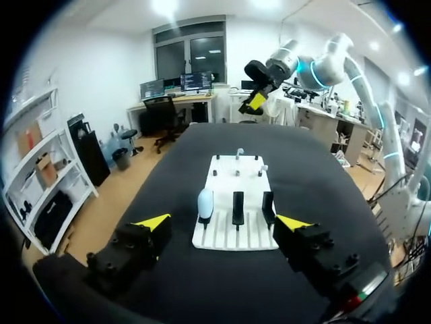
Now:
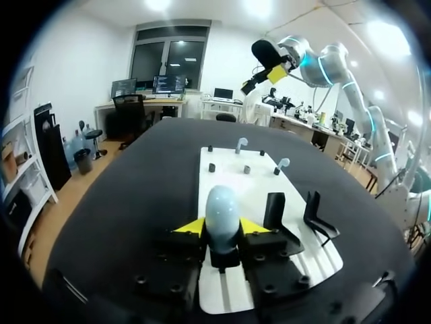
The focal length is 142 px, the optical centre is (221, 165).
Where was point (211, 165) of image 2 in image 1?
[214, 171]
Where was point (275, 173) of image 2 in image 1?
[259, 175]
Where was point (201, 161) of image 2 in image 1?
[210, 167]
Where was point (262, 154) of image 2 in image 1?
[256, 159]
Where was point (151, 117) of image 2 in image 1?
[182, 114]
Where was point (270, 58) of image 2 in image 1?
[260, 78]
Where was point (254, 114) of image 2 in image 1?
[277, 108]
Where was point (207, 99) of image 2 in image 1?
[234, 92]
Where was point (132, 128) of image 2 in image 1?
[165, 126]
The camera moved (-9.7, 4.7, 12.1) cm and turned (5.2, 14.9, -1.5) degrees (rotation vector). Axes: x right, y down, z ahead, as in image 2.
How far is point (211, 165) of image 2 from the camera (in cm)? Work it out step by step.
Match in image 1: (214, 171)
Lens distortion: small
Without the rotation = (214, 171) rotated by (-5.2, -14.9, 1.5) degrees = (175, 184)
Disparity in x = 175 − 211 = -36 px
Pixels from centre = 175 − 221 = -46 px
Depth = (focal length × move right − pixels from centre × move ahead) ÷ disparity = (142 × (-9.7) − (-46) × 12.1) ÷ (-36) = (-1377.4 − (-556.6)) ÷ (-36) = -820.8 ÷ (-36) = 22.8 cm
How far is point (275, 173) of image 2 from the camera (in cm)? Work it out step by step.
Match in image 1: (259, 175)
Lens distortion: small
Without the rotation = (259, 175) rotated by (-5.2, -14.9, 1.5) degrees = (221, 188)
Disparity in x = 221 − 275 = -54 px
Pixels from centre = 221 − 221 = 0 px
Depth = (focal length × move right − pixels from centre × move ahead) ÷ disparity = (142 × (-9.7) − 0 × 12.1) ÷ (-54) = (-1377.4 − 0) ÷ (-54) = -1377.4 ÷ (-54) = 25.5 cm
